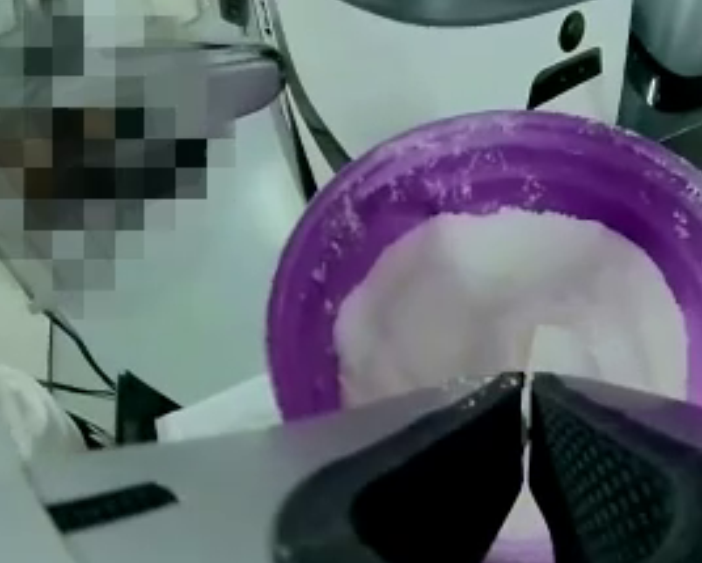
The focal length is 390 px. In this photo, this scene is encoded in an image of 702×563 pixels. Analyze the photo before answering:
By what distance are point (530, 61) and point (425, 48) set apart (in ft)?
0.430

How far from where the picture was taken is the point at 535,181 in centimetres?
16.1

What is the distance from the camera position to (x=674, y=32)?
52.7 centimetres

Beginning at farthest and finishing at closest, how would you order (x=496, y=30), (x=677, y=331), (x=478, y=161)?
1. (x=496, y=30)
2. (x=478, y=161)
3. (x=677, y=331)

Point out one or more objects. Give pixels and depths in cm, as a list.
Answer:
- bowl (305,289): 15.9 cm

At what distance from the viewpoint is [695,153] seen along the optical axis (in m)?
0.288

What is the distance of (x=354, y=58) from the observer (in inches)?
15.54

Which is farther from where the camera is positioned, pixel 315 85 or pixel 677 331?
pixel 315 85

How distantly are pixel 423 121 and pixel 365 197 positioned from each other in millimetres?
298

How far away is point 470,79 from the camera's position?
37.1cm

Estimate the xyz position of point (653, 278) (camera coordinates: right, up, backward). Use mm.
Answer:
(122, -5, -133)

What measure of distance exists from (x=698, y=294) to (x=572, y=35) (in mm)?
406

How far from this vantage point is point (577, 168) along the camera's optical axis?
147mm

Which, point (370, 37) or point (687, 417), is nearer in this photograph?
point (687, 417)

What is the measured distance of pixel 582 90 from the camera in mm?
425

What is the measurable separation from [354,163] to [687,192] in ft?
0.440

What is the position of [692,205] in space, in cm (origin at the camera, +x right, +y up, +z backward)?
(12.6, 2.4, -10.9)

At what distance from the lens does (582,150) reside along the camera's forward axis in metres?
0.141
